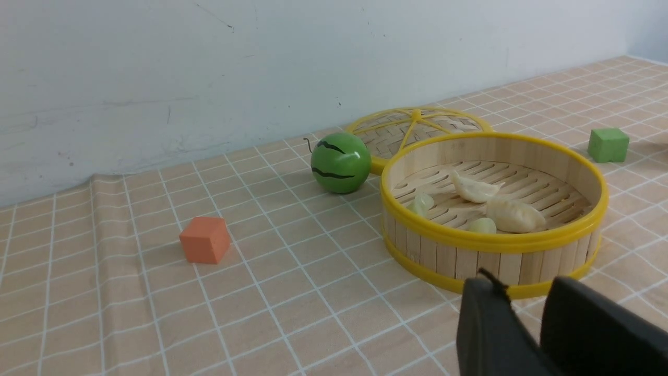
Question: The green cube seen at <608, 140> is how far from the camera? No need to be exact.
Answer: 599mm.

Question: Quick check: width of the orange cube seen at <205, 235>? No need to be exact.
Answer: 52mm.

